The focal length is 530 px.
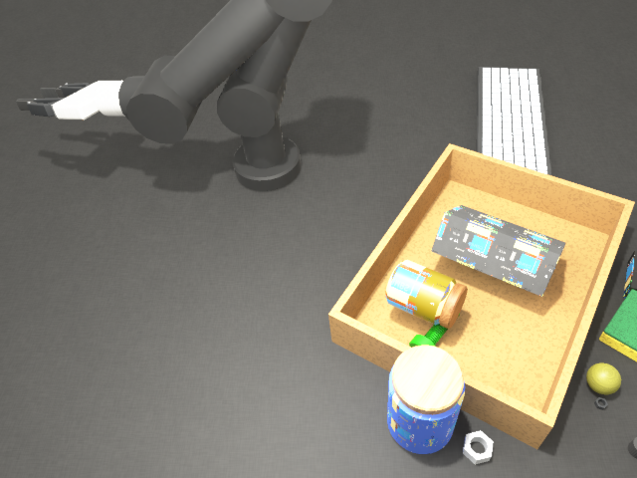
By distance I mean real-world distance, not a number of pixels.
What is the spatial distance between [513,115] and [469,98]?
113 mm

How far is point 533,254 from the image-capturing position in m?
0.720

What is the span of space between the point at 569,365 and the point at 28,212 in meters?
0.956

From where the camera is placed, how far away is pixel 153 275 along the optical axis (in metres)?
0.879

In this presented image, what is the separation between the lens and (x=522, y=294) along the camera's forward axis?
2.603 ft

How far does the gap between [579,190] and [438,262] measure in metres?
0.246

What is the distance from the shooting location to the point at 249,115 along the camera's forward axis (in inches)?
33.99

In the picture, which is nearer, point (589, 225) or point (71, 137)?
point (589, 225)

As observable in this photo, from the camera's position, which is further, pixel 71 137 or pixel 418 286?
pixel 71 137

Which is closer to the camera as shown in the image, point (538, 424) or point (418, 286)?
point (538, 424)

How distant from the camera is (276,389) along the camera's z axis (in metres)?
0.731

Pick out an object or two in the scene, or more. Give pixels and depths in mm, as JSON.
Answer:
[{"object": "nut", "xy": [481, 439], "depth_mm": 654}, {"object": "box", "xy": [498, 248], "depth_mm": 742}, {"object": "ball", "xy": [603, 378], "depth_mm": 665}, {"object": "keyboard", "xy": [513, 118], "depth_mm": 1038}]

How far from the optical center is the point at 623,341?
0.706 metres

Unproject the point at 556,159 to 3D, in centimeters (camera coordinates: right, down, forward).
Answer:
(44.3, -14.7, 97.7)

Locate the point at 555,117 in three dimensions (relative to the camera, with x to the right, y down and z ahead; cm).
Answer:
(47.7, -24.5, 105.5)

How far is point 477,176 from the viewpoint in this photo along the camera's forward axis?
3.019ft

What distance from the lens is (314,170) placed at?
1.012 meters

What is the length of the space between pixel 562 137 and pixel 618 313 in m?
0.413
